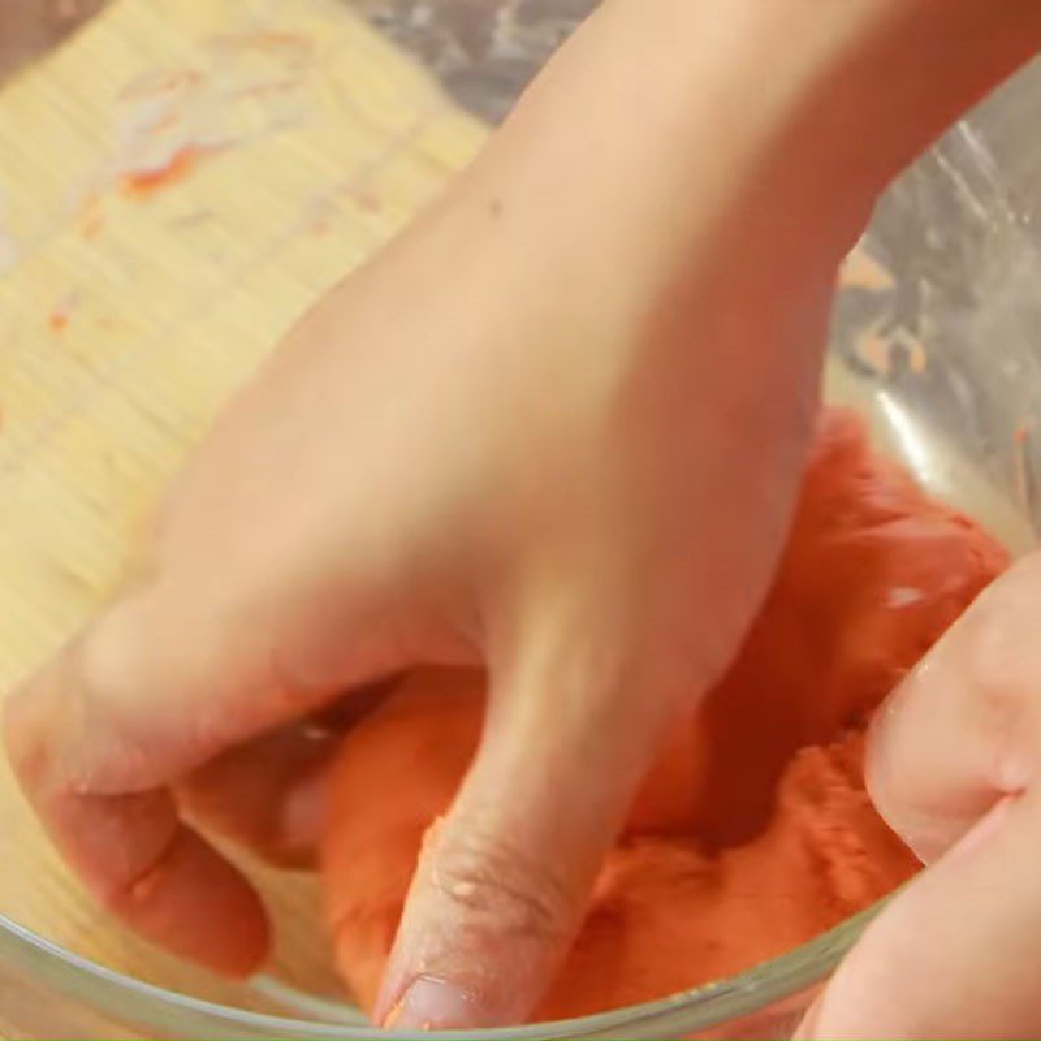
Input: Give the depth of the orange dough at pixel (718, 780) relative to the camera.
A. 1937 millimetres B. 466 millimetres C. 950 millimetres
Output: B. 466 millimetres
